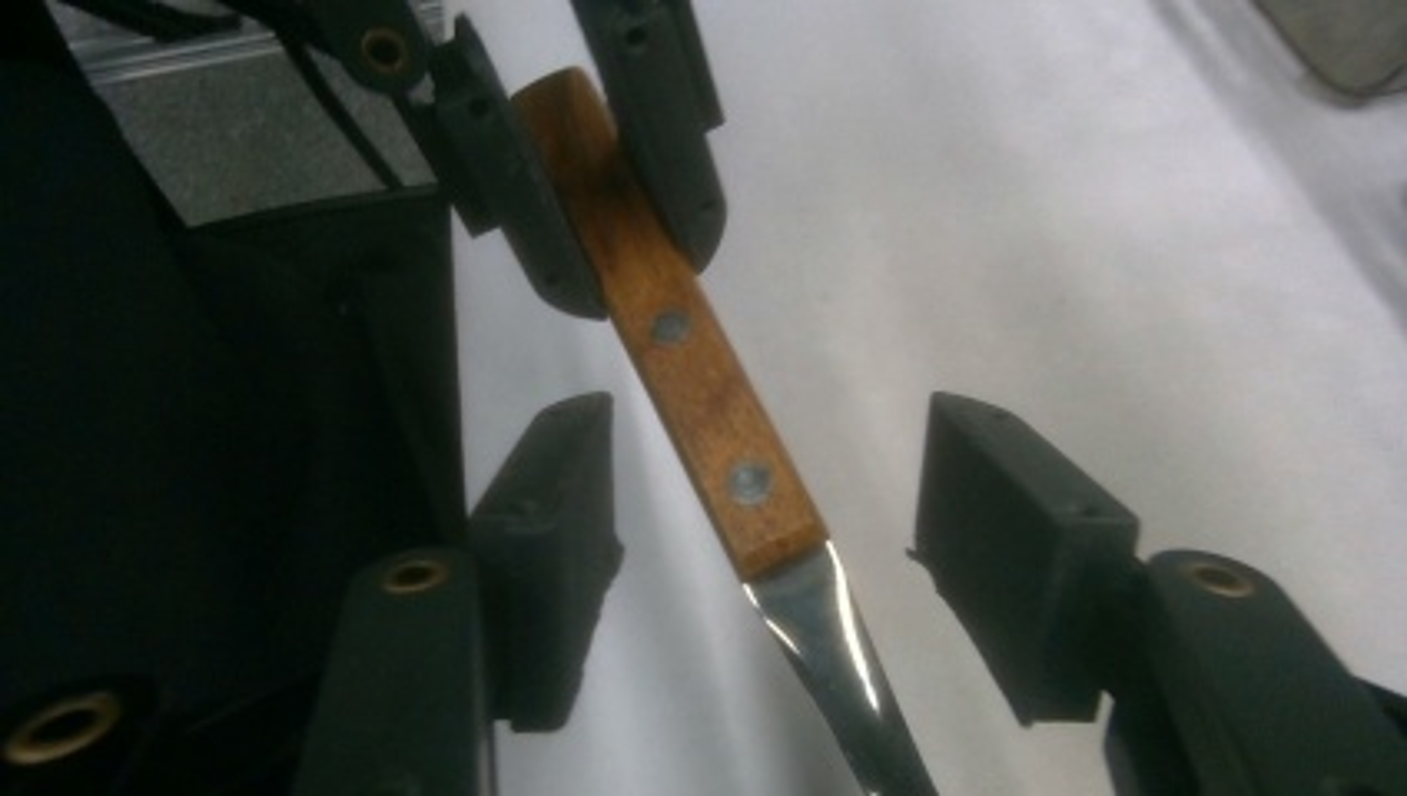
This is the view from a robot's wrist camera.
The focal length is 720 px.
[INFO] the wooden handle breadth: 0.013 meters
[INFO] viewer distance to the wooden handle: 0.091 meters
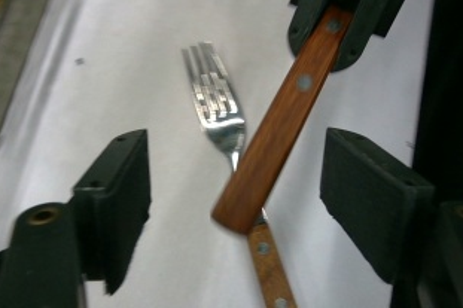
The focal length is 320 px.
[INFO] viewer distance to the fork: 0.187 meters
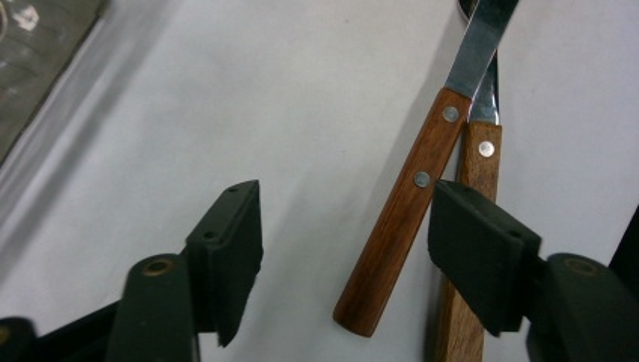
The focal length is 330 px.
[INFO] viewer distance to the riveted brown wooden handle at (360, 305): 0.125 meters
